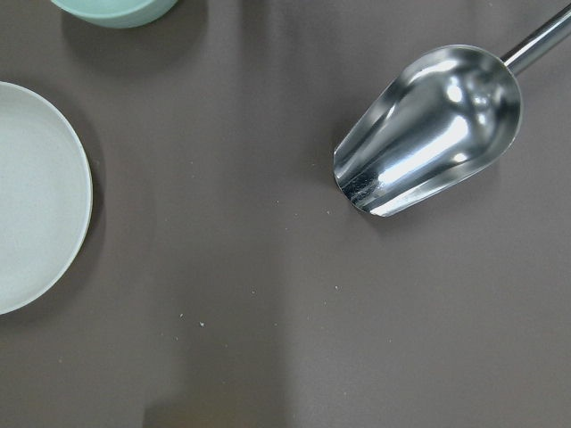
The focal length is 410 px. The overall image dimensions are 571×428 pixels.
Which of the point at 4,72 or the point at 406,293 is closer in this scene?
the point at 406,293

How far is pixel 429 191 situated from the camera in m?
0.323

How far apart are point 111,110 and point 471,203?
32.0 cm

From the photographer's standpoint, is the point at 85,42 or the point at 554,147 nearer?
the point at 554,147

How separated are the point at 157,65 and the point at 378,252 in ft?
0.831

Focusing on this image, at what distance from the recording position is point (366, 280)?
0.342 m

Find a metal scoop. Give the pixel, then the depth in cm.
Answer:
(428,144), 31.9 cm

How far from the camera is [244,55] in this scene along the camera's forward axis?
361mm

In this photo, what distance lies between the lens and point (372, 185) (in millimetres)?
333

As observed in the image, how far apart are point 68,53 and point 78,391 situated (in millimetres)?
300

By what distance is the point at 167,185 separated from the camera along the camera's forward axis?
35.9cm

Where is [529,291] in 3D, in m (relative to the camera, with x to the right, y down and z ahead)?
(0.196, 0.063, 0.333)

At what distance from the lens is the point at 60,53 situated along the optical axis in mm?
374

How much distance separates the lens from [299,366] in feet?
1.122

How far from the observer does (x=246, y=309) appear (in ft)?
1.141

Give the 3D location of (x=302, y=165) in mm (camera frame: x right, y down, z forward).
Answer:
(13, -40, 352)

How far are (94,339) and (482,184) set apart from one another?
1.160 feet
